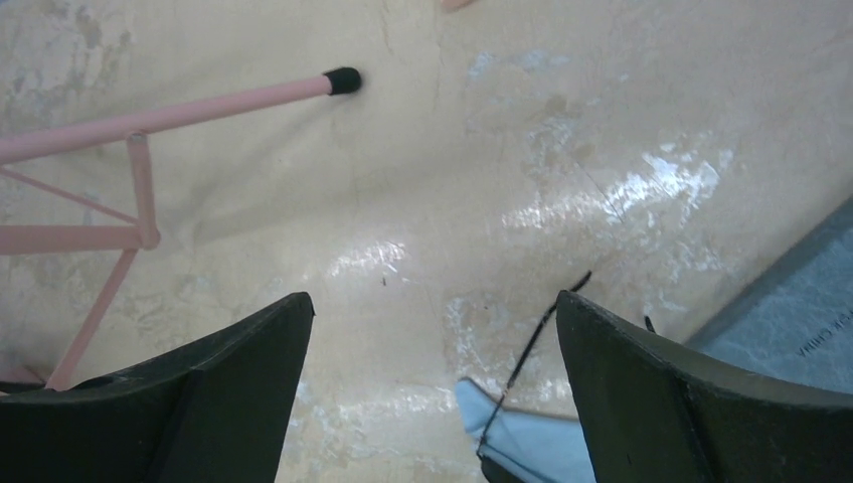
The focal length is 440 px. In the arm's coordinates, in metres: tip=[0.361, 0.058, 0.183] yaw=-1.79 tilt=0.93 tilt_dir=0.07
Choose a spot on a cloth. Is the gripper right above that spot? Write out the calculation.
Cloth: pixel (523, 438)
Where the gripper would land: (517, 298)
Offset right in the image ≈ 0.003 m
Offset up in the image ≈ -0.097 m
Image right, in the arm's axes = (cos(yaw), sin(yaw)) = (cos(-1.79), sin(-1.79)) = (-0.217, -0.976)
Image up, in the arm's axes = (-sin(yaw), cos(yaw)) = (0.976, -0.217)
Move = offset right × image right + offset up × image up = 0.003 × (-0.217, -0.976) + (-0.097) × (0.976, -0.217) = (-0.095, 0.018) m
New position = tip + move = (0.361, 0.058) + (-0.095, 0.018) = (0.266, 0.076) m
Distance to move = √((-0.095)² + 0.018²) = 0.097 m
Lined up (within 0.02 m)? 0.097 ≥ 0.02, so no
